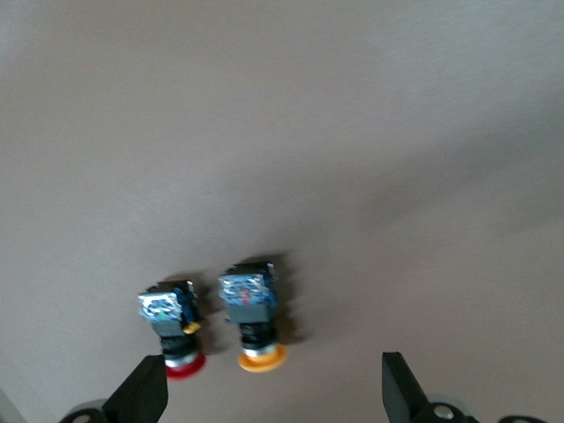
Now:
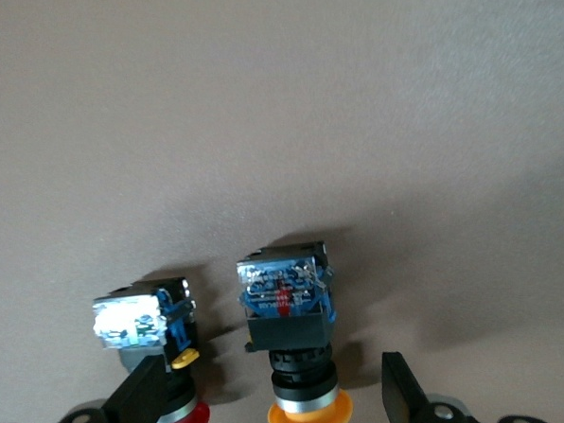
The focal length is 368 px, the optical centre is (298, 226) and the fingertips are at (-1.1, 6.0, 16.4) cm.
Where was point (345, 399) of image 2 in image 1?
[281, 348]
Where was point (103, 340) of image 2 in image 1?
[144, 317]
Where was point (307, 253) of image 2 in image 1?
[258, 271]
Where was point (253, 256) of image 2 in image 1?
[228, 272]
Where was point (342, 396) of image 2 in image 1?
[279, 346]
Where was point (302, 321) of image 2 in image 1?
[255, 308]
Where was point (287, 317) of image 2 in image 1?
[247, 306]
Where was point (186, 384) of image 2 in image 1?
[192, 342]
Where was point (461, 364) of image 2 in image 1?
[348, 328]
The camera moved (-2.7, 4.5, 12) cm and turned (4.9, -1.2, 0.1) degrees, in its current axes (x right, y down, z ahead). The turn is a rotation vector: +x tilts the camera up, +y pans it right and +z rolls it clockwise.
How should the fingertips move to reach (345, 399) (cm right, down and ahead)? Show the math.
In image 1: (281, 348)
Lens distortion: small
Without the rotation = (281, 348) rotated by (-4.9, 1.2, -0.1) degrees = (289, 384)
Parallax in x = 289 − 345 = -56 px
Pixels from centre = 289 − 298 = -9 px
Depth = (focal length × move right − pixels from centre × move ahead) ÷ parallax = (368 × (-2.7) − (-9) × 12) ÷ (-56) = (-993.6 − (-108)) ÷ (-56) = -885.6 ÷ (-56) = 15.8 cm
Right of the camera = (x − centre x) × depth ÷ focal length = (345 − 298) × 15.8 ÷ 368 = 2.0 cm
Down from the camera = (y − centre y) × depth ÷ focal length = (399 − 226) × 15.8 ÷ 368 = 7.4 cm
Offset = (right, down, depth) − fingertips = (2.0, 7.4, 15.8) − (-1.1, 6.0, 16.4) = (3.1, 1.4, -0.6) cm
Is that point where the fingertips would close? maybe
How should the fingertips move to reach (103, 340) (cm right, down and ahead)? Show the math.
In image 1: (144, 317)
Lens distortion: small
Without the rotation = (144, 317) rotated by (-4.9, 1.2, -0.1) degrees = (149, 351)
Parallax in x = 149 − 103 = 46 px
Pixels from centre = 149 − 298 = -149 px
Depth = (focal length × move right − pixels from centre × move ahead) ÷ parallax = (368 × (-2.7) − (-149) × 12) ÷ 46 = (-993.6 − (-1788)) ÷ 46 = 794.4 ÷ 46 = 17.3 cm
Right of the camera = (x − centre x) × depth ÷ focal length = (103 − 298) × 17.3 ÷ 368 = -9.2 cm
Down from the camera = (y − centre y) × depth ÷ focal length = (340 − 226) × 17.3 ÷ 368 = 5.4 cm
Offset = (right, down, depth) − fingertips = (-9.2, 5.4, 17.3) − (-1.1, 6.0, 16.4) = (-8.1, -0.6, 0.9) cm
Is that point where the fingertips would close? no
